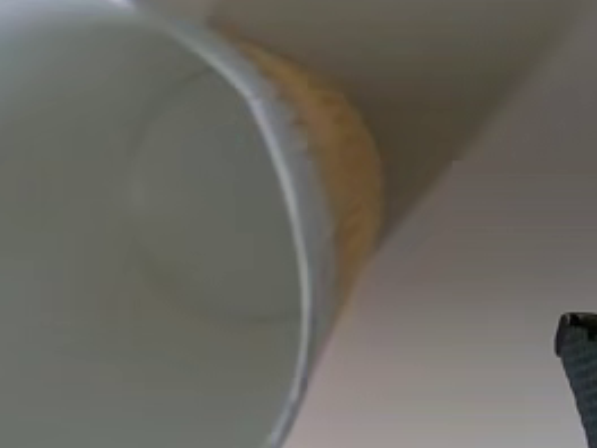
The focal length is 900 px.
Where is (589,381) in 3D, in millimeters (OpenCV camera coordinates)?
(31, 17, 101)

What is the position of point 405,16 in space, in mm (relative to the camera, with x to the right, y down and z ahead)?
(20, -40, 181)

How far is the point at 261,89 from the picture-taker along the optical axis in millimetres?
114

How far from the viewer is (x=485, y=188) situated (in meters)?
0.182

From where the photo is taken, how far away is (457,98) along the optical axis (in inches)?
7.12

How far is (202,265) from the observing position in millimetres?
187

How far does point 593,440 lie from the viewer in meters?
0.101

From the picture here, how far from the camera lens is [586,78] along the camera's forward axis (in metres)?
0.174

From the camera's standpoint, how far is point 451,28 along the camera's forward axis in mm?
179

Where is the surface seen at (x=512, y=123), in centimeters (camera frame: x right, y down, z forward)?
(4.0, -1.9, 17.9)

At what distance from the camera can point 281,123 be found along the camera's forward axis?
0.366ft

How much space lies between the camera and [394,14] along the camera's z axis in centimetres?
18.2
